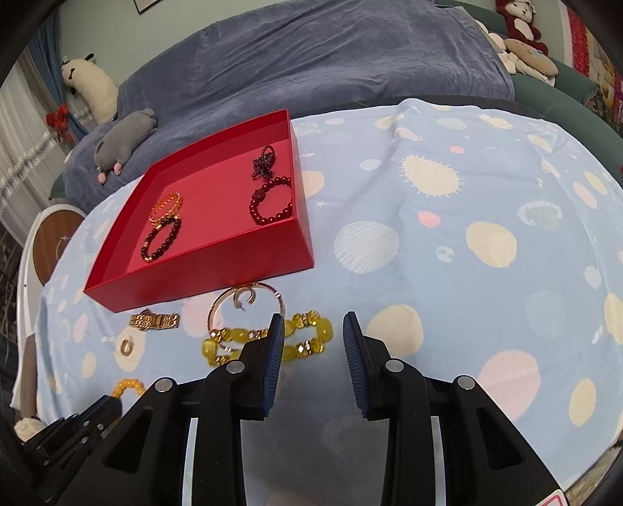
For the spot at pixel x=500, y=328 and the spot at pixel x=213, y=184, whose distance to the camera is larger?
The spot at pixel x=213, y=184.
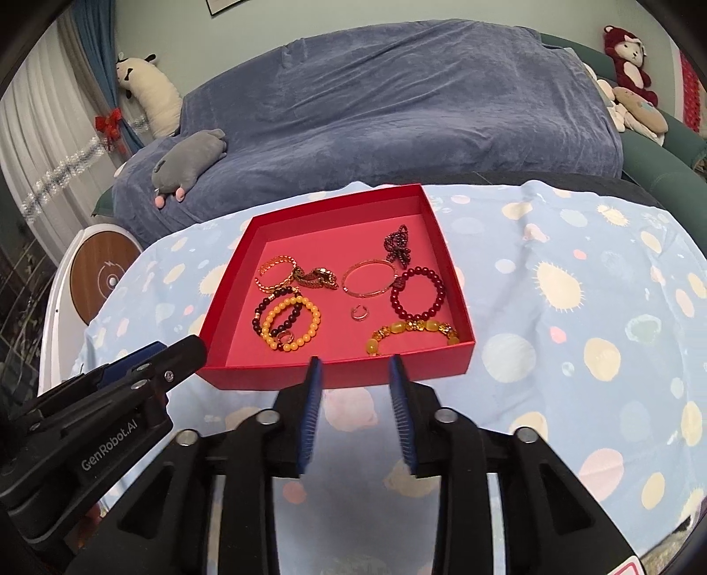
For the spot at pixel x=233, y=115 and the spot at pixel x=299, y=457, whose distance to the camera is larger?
The spot at pixel x=233, y=115.
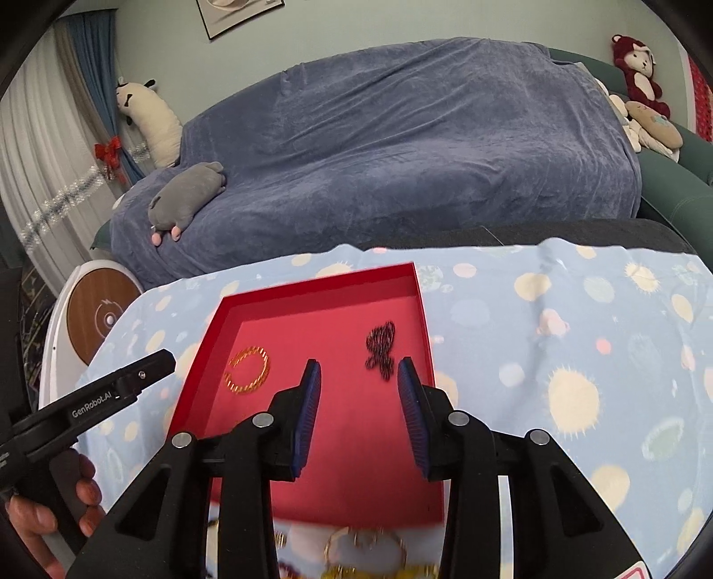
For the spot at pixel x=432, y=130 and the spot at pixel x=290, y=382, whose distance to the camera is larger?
The spot at pixel x=432, y=130.
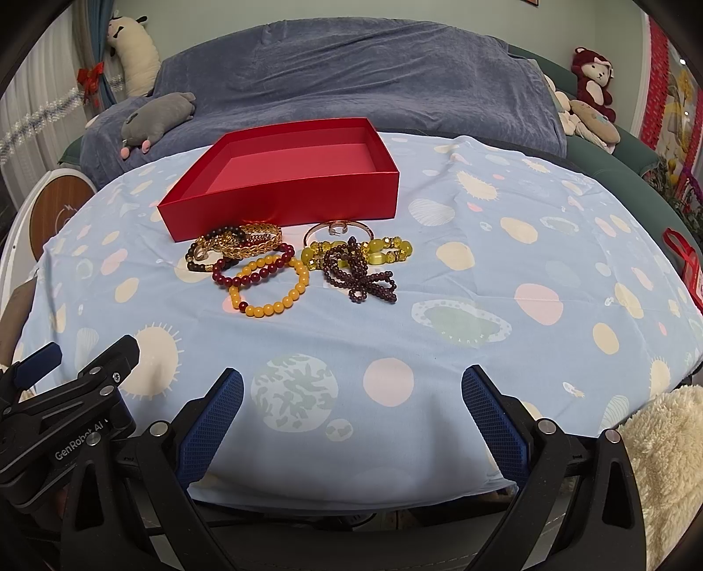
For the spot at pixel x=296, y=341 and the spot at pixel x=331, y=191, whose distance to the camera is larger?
The spot at pixel x=331, y=191.
